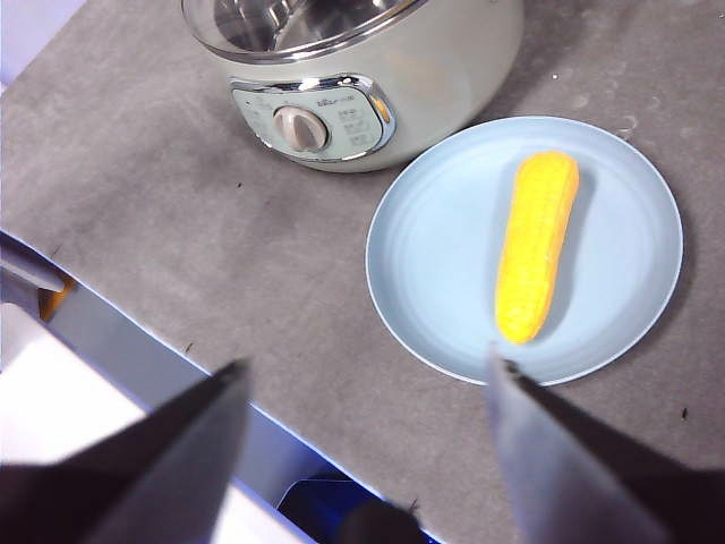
How far apart, point to point, are the sage-green steamer at (442, 68) and the yellow corn at (535, 243)? Report lengths in cm. Roughly is fine. Reply in plain English. It's about 13 cm.
how far is it the spot at (476, 88) to the light-blue plate at (431, 261)
Report lengths in cm. Roughly is fine. Reply in plain English. Looks like 13 cm.
Measure how far the spot at (476, 448) and the spot at (16, 427) are from each other. Report lengths in cm. Roughly is fine. Reply in plain English. Best guess: 39 cm.
Do you think the spot at (180, 210) or the light-blue plate at (431, 261) is closer to the camera? Reply in plain English. Closer: the light-blue plate at (431, 261)
How far from the camera would you say the spot at (476, 88) is? Report lengths in cm. Roughly is fine. Reply in plain English. 38 cm from the camera.
Of the spot at (625, 417) and the sage-green steamer at (442, 68), which sits deeper in the scene? Reply in plain English. Looks like the sage-green steamer at (442, 68).
depth from camera for the yellow corn at (535, 243)
Report lengths in cm. Roughly is fine. Reply in plain English. Estimated at 31 cm.
